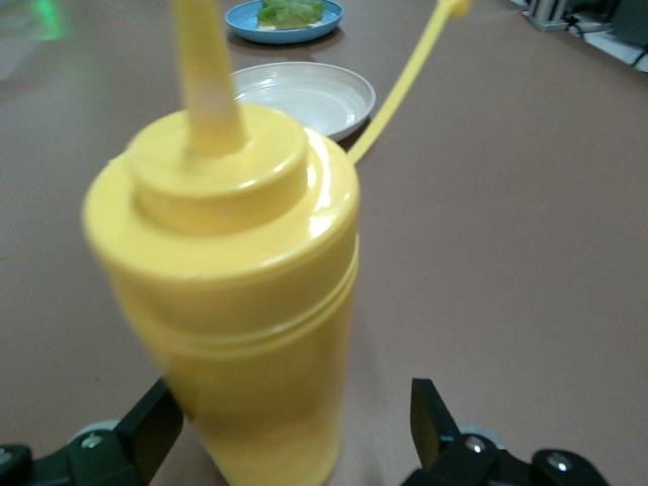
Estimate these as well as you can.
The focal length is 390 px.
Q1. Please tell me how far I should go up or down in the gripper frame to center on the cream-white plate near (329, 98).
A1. Up 0.197 metres

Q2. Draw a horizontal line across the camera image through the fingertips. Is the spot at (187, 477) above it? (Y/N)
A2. N

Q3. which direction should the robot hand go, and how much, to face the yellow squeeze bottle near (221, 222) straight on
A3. Left 0.012 metres; up 0.073 metres

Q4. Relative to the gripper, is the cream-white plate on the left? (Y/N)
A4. N

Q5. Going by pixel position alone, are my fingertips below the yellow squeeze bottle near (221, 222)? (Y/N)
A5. Y

